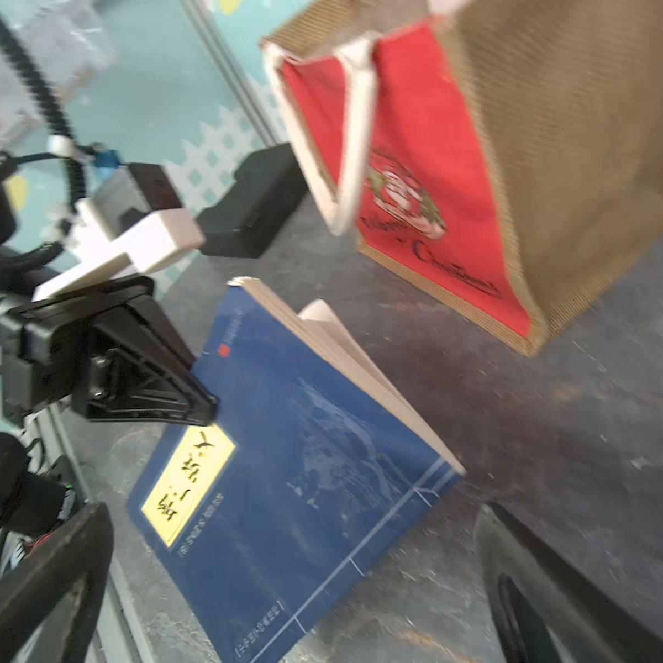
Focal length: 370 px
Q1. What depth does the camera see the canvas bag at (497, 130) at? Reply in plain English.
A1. I'd estimate 181 mm.

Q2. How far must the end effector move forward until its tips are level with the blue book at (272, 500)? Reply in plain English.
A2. 72 mm along the approach axis.

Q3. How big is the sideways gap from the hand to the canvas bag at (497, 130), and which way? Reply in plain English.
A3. Best guess: 97 mm right.

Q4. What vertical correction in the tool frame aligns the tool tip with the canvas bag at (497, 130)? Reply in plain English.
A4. You need 85 mm up.

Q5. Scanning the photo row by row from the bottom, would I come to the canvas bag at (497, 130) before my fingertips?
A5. No.

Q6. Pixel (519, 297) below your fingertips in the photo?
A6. No.

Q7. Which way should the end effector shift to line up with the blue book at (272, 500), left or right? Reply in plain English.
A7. That's left.

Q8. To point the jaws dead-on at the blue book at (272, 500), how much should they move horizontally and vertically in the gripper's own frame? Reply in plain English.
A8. The gripper should go 13 mm left and 77 mm down.

